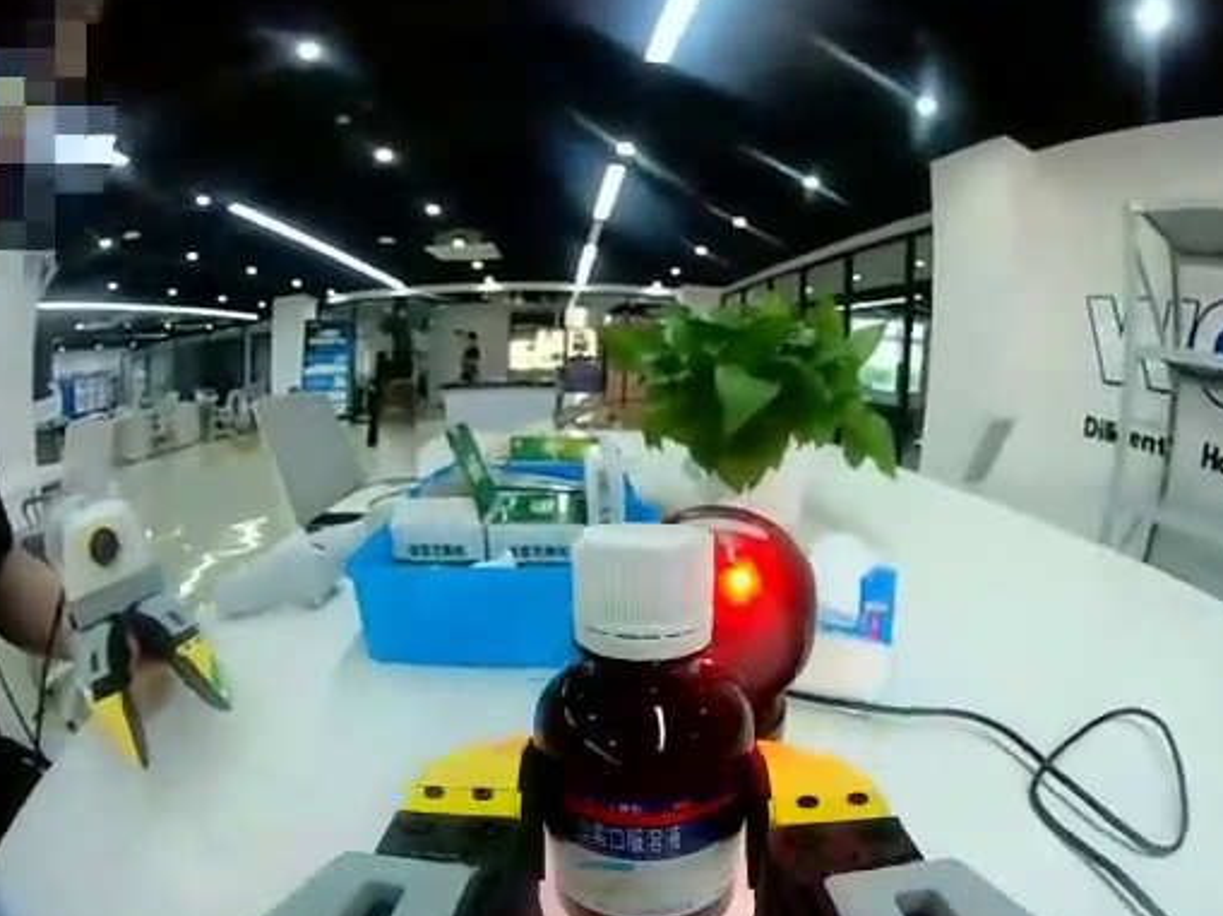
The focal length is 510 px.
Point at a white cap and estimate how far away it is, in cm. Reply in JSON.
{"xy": [645, 583], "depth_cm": 9.2}
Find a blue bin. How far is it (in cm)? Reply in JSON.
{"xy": [431, 616], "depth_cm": 30.3}
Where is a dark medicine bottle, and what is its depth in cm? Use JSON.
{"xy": [645, 724], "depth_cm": 8.9}
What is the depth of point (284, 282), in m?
4.543
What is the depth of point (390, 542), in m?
0.348
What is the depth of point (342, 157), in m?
2.809
